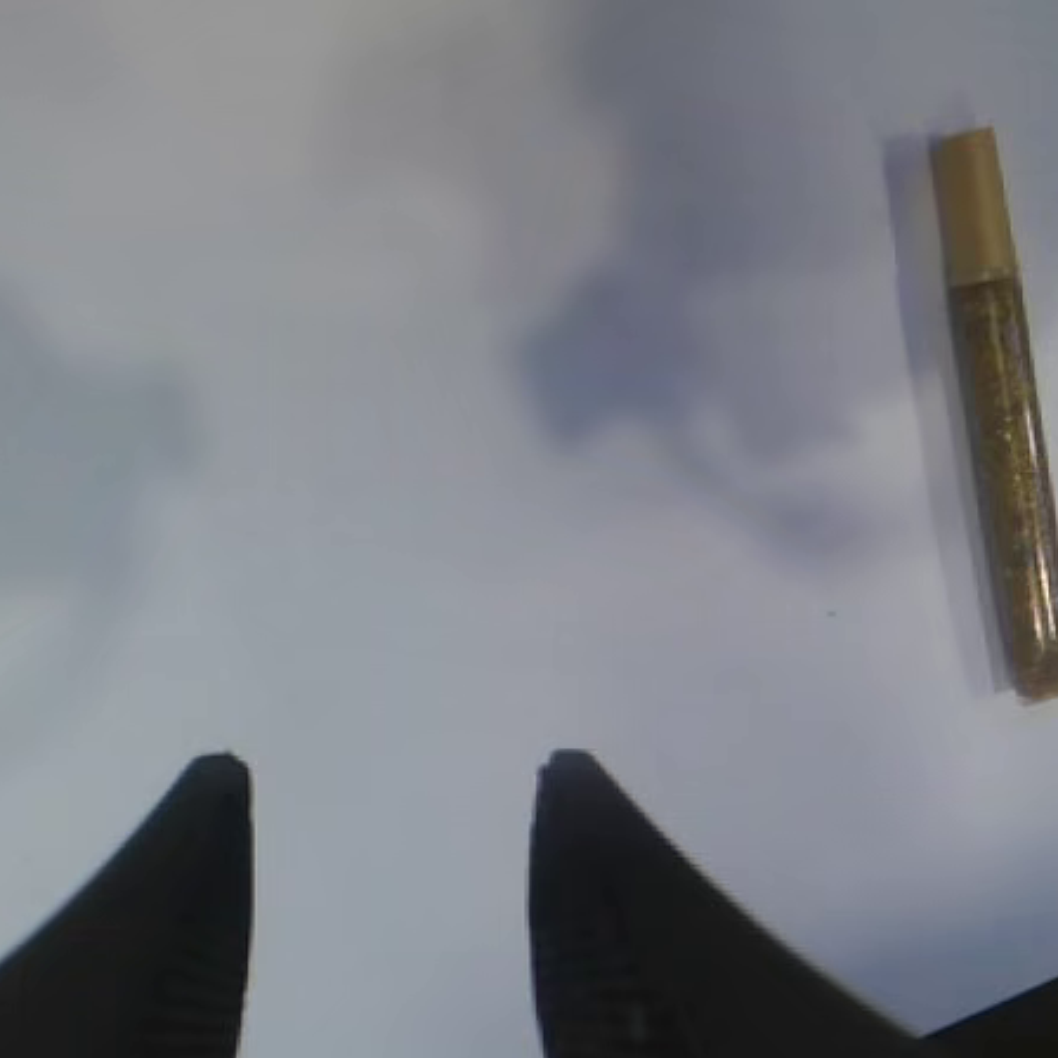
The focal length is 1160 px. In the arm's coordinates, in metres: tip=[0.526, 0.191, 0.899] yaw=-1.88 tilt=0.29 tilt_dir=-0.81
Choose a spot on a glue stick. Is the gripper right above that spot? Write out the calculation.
Glue stick: pixel (1002, 416)
Going straight down, the gripper lands at: (298, 606)
Offset right in the image ≈ 0.155 m
Offset up in the image ≈ 0.040 m
Image right, in the arm's axes = (cos(yaw), sin(yaw)) = (cos(-1.88), sin(-1.88)) = (-0.304, -0.953)
Image up, in the arm's axes = (-sin(yaw), cos(yaw)) = (0.953, -0.304)
Move = offset right × image right + offset up × image up = 0.155 × (-0.304, -0.953) + 0.040 × (0.953, -0.304) = (-0.009, -0.160) m
Target = tip + move = (0.526, 0.191) + (-0.009, -0.160) = (0.517, 0.031) m
Distance to move = √((-0.009)² + (-0.160)²) = 0.160 m
Lined up (within 0.02 m)? 0.160 ≥ 0.02, so no
